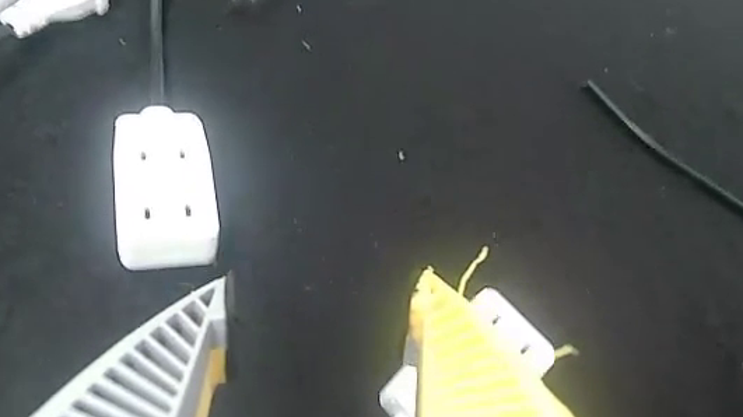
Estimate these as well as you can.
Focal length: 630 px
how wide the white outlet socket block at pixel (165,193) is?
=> 3.0 cm
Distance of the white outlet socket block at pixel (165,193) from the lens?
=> 19.5 cm
